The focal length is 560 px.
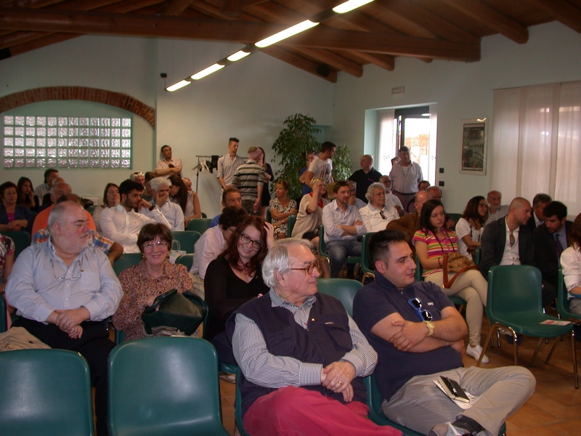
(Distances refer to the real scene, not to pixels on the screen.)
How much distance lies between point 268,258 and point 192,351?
1.75 feet

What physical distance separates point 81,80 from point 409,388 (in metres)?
10.2

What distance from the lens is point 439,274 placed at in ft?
15.8

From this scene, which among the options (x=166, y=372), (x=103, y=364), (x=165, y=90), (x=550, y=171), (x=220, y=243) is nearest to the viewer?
(x=166, y=372)

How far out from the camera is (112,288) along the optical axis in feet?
10.1

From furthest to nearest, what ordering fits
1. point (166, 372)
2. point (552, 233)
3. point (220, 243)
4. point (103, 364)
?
point (552, 233), point (220, 243), point (103, 364), point (166, 372)

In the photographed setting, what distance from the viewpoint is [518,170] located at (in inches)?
307

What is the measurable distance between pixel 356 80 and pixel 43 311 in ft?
31.6

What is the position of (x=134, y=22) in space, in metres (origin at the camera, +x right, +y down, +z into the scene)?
(-2.13, -2.68, 7.72)

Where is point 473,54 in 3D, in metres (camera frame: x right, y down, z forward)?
(2.69, -2.39, 8.29)

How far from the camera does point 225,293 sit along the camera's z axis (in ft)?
10.5

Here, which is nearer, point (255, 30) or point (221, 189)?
point (255, 30)

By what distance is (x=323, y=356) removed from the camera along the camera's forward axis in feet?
7.82

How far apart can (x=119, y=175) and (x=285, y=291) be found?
9689 mm

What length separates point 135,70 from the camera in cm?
1130

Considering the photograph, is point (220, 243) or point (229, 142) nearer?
point (220, 243)

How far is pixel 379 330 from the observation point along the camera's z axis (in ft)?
8.73

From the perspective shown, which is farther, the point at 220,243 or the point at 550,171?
the point at 550,171

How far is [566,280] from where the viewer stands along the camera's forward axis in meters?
4.33

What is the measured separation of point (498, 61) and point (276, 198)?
3.73 m

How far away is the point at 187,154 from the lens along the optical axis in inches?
449

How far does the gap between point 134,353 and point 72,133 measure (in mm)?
9781

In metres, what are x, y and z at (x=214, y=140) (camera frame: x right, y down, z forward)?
(-1.57, -1.60, 11.65)
